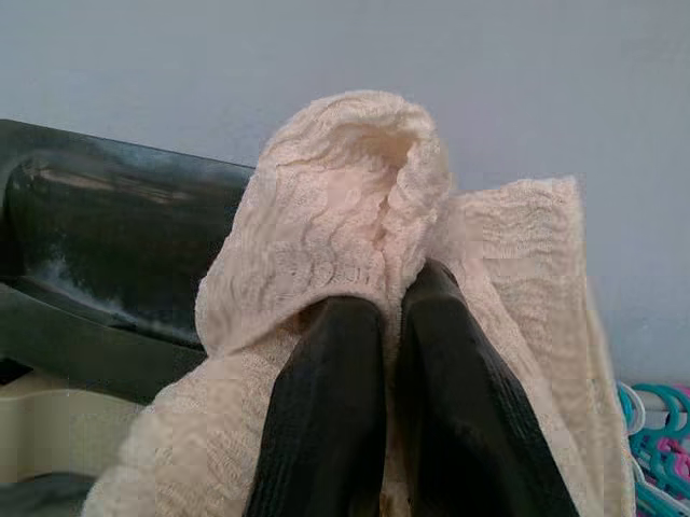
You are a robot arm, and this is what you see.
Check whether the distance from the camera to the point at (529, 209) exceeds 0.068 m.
yes
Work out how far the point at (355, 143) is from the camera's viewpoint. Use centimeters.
approximately 9.4 cm
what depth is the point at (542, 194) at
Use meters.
approximately 0.114 m
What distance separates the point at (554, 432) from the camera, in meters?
approximately 0.090 m
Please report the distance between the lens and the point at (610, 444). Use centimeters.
approximately 10.0 cm
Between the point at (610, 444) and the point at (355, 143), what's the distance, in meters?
approximately 0.090 m
